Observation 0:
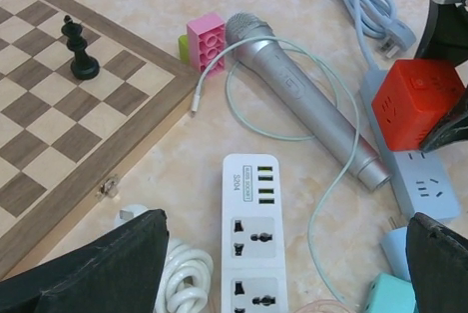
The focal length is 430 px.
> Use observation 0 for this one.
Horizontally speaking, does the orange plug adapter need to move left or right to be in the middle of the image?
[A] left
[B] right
A
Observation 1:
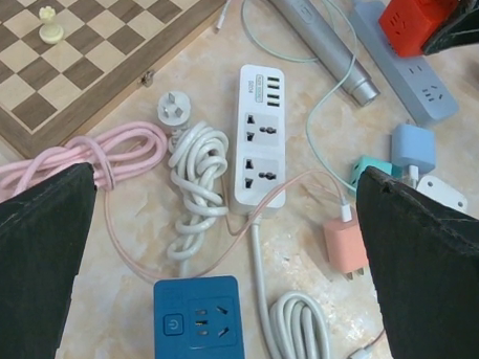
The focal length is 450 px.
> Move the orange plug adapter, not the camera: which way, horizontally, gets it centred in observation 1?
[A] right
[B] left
B
